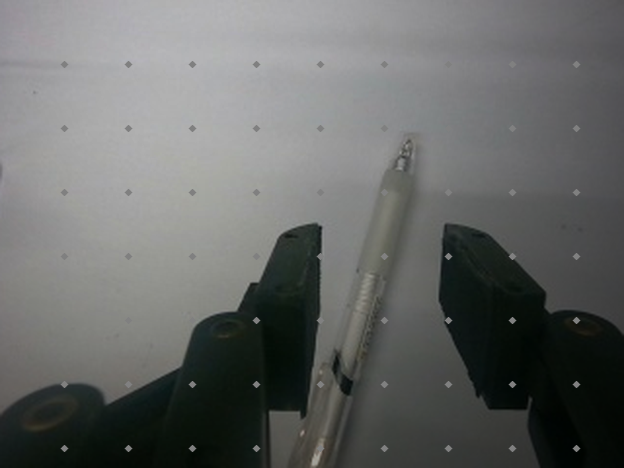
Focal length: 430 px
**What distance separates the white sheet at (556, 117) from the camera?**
About 0.147 meters from the camera.

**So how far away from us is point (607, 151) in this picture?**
0.142 meters or so.

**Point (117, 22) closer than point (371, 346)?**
No.

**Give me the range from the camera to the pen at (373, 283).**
The depth is 0.147 meters.

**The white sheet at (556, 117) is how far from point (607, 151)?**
I'd say 0.021 meters.

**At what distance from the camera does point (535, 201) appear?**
0.146 meters, roughly.

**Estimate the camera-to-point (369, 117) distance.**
Close to 0.164 meters.

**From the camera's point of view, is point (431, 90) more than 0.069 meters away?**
Yes.

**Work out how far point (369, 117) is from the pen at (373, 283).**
I'd say 0.065 meters.

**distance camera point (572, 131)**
I'd say 0.146 meters.

